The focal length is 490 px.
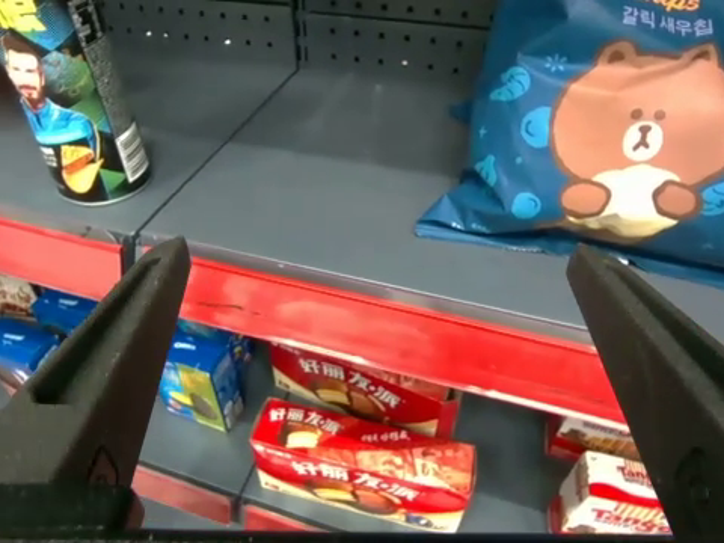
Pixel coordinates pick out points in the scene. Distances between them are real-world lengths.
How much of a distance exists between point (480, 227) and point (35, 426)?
0.259m

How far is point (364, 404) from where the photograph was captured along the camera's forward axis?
59.8 centimetres

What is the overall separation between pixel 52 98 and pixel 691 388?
1.087ft

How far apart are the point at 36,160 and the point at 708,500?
41.6cm

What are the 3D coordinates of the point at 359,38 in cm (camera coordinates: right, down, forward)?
(-0.2, -22.0, 46.6)

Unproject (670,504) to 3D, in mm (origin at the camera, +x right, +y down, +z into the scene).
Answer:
(53, 40, 87)

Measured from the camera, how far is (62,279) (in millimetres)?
329

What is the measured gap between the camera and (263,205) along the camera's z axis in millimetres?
327

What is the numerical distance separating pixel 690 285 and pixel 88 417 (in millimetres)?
299

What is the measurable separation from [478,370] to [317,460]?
0.297 m

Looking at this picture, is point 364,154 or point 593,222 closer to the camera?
point 593,222

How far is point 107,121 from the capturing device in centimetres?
30.6

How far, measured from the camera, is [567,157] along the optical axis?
10.08 inches

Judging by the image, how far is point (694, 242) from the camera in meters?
0.258

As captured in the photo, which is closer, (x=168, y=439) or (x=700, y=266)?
(x=700, y=266)

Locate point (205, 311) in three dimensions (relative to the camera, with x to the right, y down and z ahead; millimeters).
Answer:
(-97, 25, 303)

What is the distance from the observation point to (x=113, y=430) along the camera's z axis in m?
0.079

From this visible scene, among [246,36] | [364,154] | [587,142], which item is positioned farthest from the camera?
[246,36]

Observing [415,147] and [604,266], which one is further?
[415,147]

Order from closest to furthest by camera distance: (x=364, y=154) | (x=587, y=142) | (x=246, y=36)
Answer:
(x=587, y=142)
(x=364, y=154)
(x=246, y=36)

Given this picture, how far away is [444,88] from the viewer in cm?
45.8

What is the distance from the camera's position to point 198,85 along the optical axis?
0.454 m

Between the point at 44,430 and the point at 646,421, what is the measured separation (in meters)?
0.101
